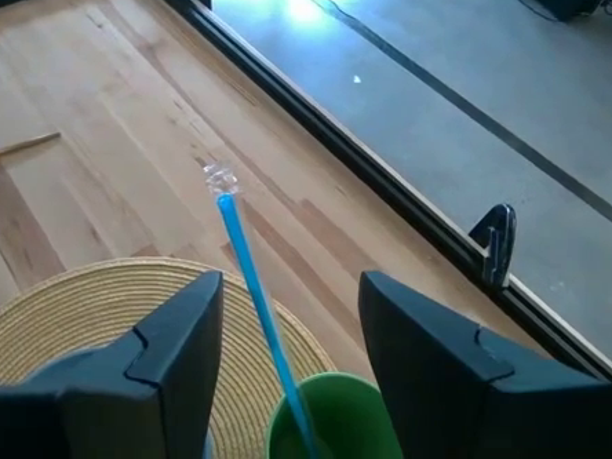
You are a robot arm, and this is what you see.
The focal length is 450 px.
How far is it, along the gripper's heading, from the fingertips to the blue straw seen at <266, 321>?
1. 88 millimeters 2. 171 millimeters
1
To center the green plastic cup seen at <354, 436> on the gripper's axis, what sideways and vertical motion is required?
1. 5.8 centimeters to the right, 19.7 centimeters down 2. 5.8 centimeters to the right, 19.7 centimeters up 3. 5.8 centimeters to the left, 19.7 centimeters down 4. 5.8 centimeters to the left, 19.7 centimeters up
1
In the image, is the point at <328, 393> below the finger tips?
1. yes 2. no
1
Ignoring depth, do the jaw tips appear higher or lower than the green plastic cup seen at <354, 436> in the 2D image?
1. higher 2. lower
1
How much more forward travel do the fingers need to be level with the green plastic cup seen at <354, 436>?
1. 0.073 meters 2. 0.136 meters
2
